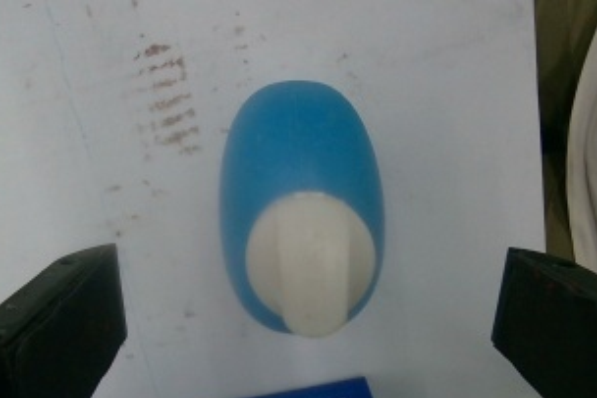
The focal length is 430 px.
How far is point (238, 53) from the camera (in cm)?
27.1
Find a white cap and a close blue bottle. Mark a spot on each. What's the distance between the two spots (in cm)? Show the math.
White cap: pixel (309, 255), depth ≈ 9.8 cm
Close blue bottle: pixel (301, 197), depth ≈ 10.8 cm
Gap in the image plane ≈ 1.4 cm
Depth gap = 10.8 − 9.8 = 1.0 cm
Total distance = √(gap in the image plane² + depth gap²) = √(1.4² + 1.0²) = 1.7 cm
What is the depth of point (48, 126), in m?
0.28
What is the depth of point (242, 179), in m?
0.12
